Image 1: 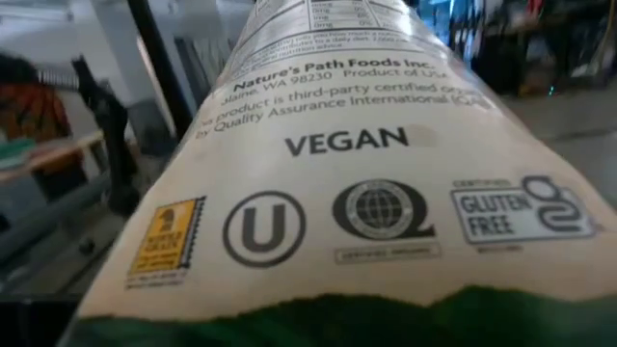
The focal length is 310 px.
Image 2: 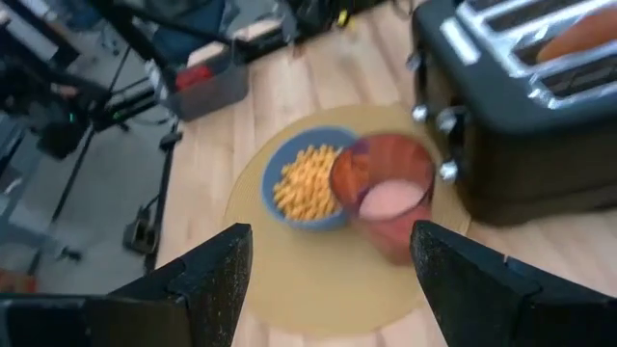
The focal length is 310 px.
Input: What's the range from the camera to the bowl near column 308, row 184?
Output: 0.42 metres
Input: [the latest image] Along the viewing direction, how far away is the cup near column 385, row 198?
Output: 0.33 metres
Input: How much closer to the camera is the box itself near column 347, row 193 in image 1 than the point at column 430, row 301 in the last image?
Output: 0.04 metres
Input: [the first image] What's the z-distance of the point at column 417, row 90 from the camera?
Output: 0.07 metres
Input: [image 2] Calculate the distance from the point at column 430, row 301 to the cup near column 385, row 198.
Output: 0.24 metres
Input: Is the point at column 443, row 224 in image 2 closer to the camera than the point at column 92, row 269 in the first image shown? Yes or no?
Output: Yes
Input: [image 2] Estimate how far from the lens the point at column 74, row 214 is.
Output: 2.20 metres
